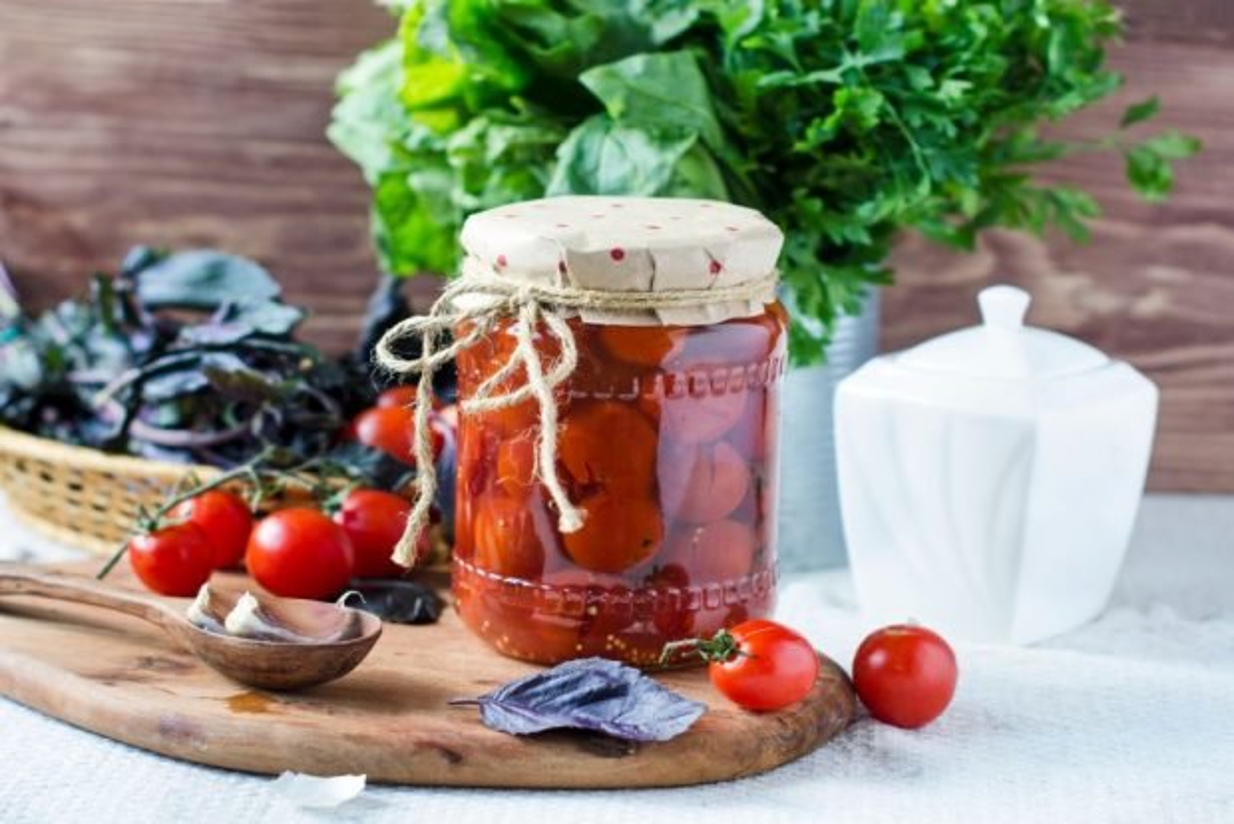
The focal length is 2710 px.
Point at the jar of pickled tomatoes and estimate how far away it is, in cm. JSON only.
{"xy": [619, 428], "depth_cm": 80.2}
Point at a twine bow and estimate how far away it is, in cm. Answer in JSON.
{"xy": [522, 361], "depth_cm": 80.6}
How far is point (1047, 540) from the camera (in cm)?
90.7
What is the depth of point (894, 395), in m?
0.910
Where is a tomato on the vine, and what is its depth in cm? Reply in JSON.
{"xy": [761, 665], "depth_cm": 79.2}
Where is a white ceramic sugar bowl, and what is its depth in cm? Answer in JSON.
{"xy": [992, 478], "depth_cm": 89.8}
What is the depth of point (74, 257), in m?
1.159
